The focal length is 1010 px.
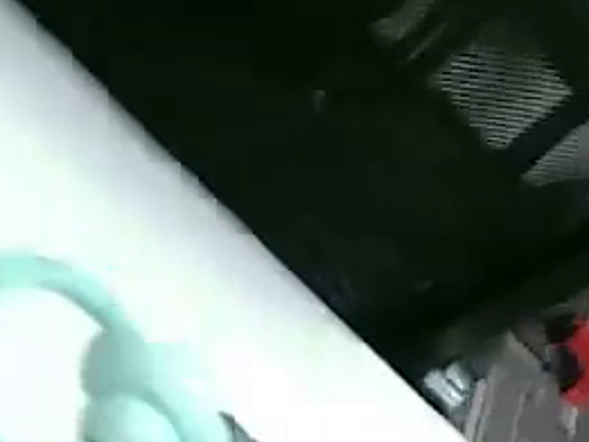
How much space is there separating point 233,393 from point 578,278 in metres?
0.218

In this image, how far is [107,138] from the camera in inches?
19.80

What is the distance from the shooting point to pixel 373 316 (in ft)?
2.098

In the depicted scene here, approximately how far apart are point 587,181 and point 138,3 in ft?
0.871

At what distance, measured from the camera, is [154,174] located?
1.666ft

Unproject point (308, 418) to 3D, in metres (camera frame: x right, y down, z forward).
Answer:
(0.007, 0.091, 0.465)

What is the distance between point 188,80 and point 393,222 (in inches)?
5.68

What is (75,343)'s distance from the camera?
41.0cm

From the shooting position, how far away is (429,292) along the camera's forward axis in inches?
24.14

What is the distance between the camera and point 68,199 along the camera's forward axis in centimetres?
46.0

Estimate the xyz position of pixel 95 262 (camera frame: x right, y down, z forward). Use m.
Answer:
(-0.088, 0.018, 0.446)

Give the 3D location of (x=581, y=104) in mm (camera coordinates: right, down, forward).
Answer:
(137, -55, 508)

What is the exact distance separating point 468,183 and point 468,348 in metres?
0.114

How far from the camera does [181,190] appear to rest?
0.513 meters

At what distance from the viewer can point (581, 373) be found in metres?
1.774

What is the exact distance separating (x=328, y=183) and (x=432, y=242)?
2.70 inches

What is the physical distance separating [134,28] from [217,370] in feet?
0.790

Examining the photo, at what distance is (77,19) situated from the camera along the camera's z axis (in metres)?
0.617
